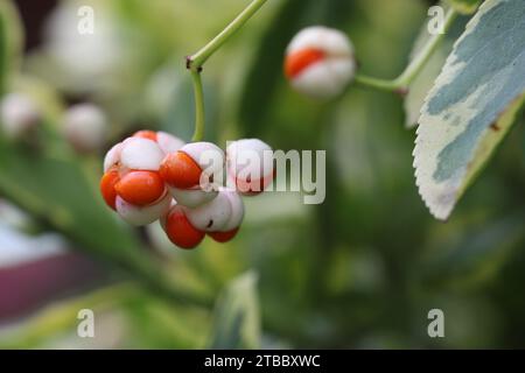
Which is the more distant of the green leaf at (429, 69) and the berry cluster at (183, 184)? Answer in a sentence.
That's the green leaf.
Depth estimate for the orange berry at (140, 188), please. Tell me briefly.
Looks like 14.3 centimeters.
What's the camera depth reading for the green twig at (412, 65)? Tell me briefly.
Estimated at 16.4 centimeters.
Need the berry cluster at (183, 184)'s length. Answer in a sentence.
It comes to about 1.8 centimeters.
